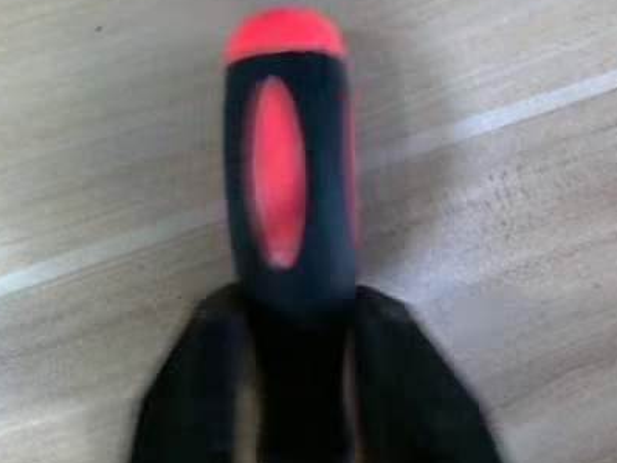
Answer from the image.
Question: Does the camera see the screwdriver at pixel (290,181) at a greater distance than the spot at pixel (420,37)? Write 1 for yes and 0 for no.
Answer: 0

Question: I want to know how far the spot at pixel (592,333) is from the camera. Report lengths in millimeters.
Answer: 123mm

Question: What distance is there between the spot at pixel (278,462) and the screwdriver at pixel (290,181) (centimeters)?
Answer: 4.9cm

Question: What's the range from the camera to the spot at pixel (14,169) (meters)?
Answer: 0.119m

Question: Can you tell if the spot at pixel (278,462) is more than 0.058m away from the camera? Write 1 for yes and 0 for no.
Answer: 1

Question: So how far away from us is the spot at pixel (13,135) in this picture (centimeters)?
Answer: 11.9cm

